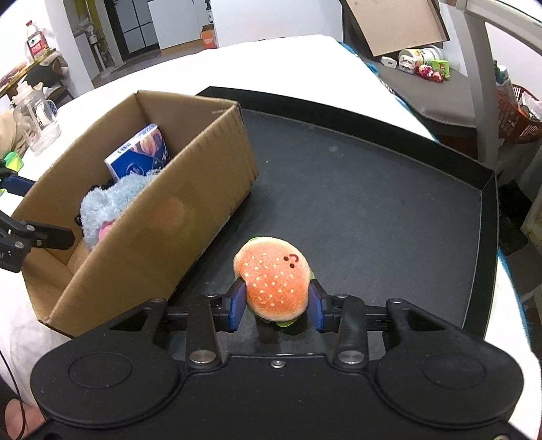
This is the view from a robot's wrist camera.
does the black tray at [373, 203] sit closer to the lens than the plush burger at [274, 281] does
no
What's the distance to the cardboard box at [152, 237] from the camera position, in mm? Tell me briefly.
147 mm.
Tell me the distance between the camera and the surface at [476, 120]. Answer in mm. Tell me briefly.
Close to 361 mm.
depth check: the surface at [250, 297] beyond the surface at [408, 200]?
no
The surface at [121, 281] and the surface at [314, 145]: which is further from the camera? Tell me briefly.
The surface at [314, 145], by depth.
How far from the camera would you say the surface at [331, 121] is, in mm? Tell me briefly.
Close to 290 mm.
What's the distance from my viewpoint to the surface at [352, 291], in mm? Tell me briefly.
Somewhere near 188 mm.
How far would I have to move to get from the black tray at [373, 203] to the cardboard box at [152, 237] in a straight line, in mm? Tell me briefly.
Estimated: 194 mm.
